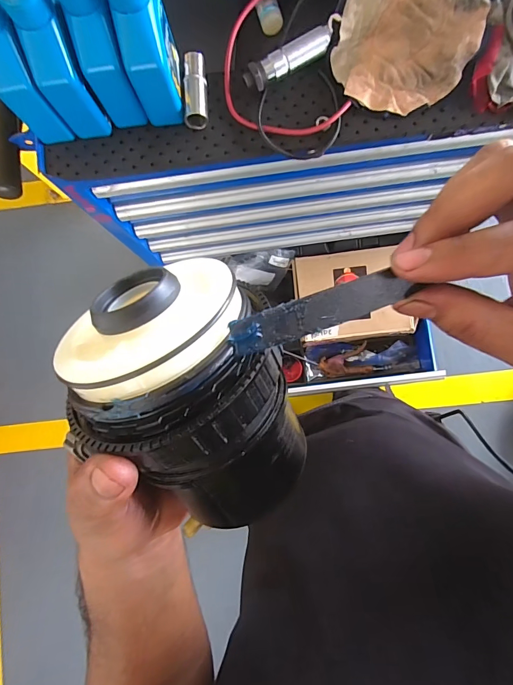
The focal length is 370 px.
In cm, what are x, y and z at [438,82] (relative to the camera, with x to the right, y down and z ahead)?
(21.1, -30.0, 42.5)

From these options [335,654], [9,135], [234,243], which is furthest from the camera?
[234,243]

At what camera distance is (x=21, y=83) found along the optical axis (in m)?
0.38

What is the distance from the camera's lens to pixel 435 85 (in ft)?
1.40

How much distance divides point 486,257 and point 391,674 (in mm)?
197

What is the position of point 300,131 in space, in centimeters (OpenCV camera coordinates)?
(5.3, -25.0, 43.8)

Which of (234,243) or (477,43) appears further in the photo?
(234,243)

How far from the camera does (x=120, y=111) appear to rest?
0.44m

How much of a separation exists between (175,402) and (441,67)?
50.0 centimetres

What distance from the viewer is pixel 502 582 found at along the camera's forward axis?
0.643 ft

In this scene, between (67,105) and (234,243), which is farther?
(234,243)

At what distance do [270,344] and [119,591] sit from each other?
7.69 inches

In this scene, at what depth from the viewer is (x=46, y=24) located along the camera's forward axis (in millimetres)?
351

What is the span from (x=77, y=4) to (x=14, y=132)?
24.1 centimetres

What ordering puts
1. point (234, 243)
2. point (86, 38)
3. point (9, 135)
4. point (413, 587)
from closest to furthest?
point (413, 587) < point (86, 38) < point (9, 135) < point (234, 243)

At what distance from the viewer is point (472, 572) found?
0.21 metres

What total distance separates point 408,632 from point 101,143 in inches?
21.76

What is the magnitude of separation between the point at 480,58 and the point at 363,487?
48.6 cm

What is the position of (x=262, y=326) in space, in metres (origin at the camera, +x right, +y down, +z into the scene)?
(0.002, -0.006, 0.137)

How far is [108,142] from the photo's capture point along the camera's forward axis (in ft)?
1.51

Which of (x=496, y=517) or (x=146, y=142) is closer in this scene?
(x=496, y=517)

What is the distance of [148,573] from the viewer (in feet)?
0.76

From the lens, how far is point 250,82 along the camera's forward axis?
426mm
